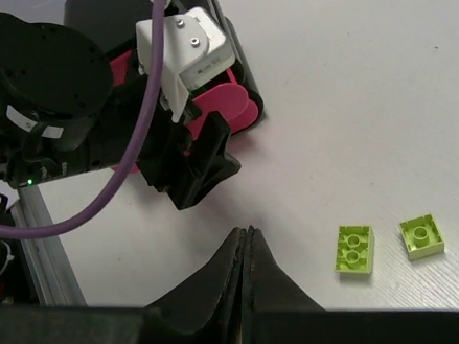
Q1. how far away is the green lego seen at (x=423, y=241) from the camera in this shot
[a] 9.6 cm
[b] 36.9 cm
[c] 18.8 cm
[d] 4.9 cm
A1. b

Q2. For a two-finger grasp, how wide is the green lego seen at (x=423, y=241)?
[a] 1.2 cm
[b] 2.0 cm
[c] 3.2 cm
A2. c

